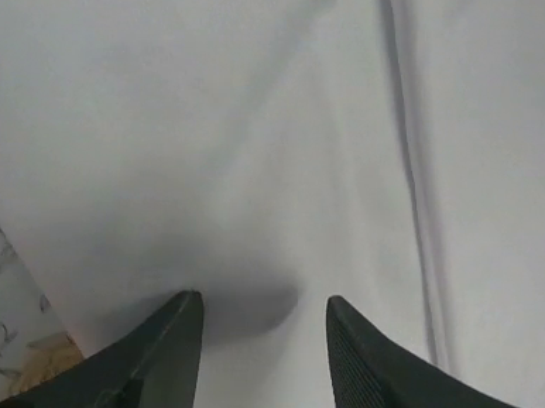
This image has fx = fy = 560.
Where's the white cloth at (x=154, y=76) relative to the claw, left or right? Format: JSON
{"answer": "left"}

How much reach is still needed along the approach axis to get level with the white cloth at (x=154, y=76)? Report lengths in inches. No need to be exact. Format: JSON
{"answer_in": 1}

